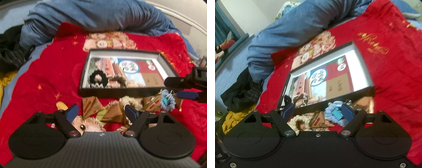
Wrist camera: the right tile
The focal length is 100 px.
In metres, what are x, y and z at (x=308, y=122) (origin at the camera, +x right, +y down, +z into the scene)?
(-0.024, 0.108, 0.236)

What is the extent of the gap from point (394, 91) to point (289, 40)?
26.13 inches

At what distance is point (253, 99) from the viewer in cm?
57.5

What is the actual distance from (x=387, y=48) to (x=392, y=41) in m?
0.05

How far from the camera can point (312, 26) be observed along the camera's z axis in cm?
56.6

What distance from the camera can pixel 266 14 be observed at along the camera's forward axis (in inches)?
41.47

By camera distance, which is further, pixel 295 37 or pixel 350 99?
pixel 295 37

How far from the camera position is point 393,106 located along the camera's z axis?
152mm

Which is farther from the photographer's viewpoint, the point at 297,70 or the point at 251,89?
the point at 251,89

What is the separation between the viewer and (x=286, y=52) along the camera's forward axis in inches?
26.39

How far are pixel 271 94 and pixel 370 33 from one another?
57.2 cm

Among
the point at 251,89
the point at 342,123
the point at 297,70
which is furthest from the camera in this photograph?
the point at 251,89

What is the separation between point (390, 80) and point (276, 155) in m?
0.25

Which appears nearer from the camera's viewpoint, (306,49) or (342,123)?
(342,123)

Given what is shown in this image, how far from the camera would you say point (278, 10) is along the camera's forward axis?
0.98m

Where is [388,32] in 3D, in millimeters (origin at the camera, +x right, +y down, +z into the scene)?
(289, -203, 278)

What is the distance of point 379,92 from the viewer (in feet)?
0.63

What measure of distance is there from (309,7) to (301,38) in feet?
0.74

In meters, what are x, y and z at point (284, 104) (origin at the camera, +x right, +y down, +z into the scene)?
(-0.131, 0.092, 0.356)

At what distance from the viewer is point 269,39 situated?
0.60 meters

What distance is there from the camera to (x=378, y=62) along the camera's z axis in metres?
0.24

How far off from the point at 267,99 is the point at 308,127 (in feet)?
1.16

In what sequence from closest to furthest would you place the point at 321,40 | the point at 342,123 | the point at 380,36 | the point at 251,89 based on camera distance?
1. the point at 342,123
2. the point at 380,36
3. the point at 321,40
4. the point at 251,89
